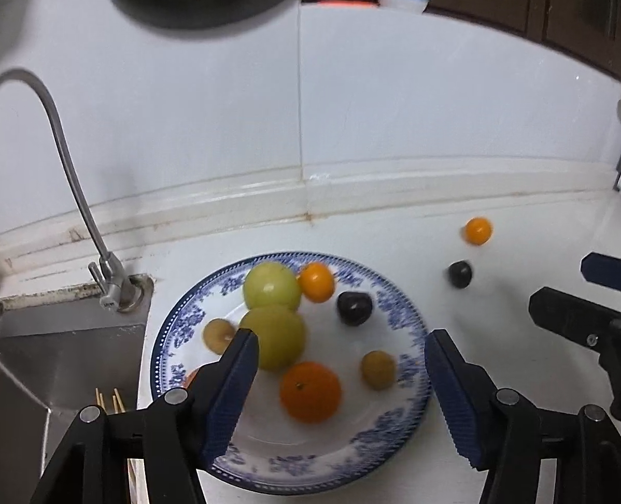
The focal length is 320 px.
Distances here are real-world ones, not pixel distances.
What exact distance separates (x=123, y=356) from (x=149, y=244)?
5.83 inches

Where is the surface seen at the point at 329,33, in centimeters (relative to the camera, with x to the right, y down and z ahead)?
(1.4, -22.0, 26.5)

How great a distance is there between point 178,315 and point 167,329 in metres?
0.017

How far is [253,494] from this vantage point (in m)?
0.155

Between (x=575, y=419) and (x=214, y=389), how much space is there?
0.103m

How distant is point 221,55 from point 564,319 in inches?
13.22

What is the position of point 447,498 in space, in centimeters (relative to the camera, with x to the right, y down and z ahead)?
(8.2, 15.7, 14.2)

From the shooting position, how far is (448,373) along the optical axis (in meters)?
0.086

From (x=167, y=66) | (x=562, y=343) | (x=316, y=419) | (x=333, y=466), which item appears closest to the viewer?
(x=333, y=466)

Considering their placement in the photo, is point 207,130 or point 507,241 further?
point 507,241

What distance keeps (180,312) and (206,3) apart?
0.895 ft

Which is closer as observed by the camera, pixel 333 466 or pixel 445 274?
pixel 333 466

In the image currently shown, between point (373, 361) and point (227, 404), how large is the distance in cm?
14.7

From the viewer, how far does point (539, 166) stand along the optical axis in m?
0.408

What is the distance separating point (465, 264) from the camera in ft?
0.901

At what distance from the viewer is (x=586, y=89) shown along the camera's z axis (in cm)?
32.8

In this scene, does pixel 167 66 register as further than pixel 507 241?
No

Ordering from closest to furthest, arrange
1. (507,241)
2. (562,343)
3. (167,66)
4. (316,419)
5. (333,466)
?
1. (333,466)
2. (316,419)
3. (562,343)
4. (167,66)
5. (507,241)

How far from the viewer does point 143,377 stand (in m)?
0.224

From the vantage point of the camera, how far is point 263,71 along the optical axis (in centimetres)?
28.1

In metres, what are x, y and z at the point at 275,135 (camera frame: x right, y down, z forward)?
(-0.040, -0.126, 0.329)

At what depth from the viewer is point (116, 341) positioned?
0.272 metres

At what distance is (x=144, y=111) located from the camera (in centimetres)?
27.8
